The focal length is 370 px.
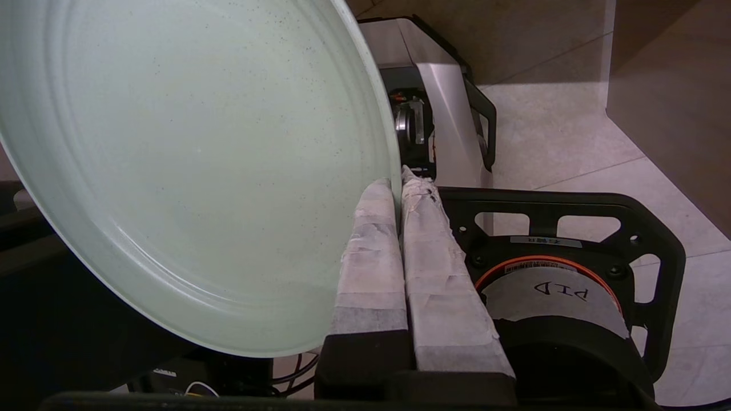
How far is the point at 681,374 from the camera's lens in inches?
48.27

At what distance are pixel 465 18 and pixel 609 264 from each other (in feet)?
2.969

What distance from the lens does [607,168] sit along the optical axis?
1.007 m

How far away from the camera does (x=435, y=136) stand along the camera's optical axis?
34.95 inches

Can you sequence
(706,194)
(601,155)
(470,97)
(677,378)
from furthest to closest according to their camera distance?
(677,378) > (601,155) > (470,97) > (706,194)

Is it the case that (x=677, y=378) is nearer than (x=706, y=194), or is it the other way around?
(x=706, y=194)

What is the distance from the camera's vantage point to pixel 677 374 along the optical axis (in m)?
1.231

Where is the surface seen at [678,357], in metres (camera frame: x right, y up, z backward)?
(1.029, -0.490, -1.199)

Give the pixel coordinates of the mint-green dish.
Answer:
(195, 166)

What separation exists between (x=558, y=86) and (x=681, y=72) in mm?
469

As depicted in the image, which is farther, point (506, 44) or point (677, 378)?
point (677, 378)

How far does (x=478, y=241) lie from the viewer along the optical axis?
261mm

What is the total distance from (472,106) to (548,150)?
33.4cm

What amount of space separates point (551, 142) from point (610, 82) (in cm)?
20.0

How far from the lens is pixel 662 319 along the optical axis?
236 mm

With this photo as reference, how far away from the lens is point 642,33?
651mm

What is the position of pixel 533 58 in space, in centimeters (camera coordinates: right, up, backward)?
(43.3, 38.7, -94.8)

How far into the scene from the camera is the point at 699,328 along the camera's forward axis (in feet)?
3.721
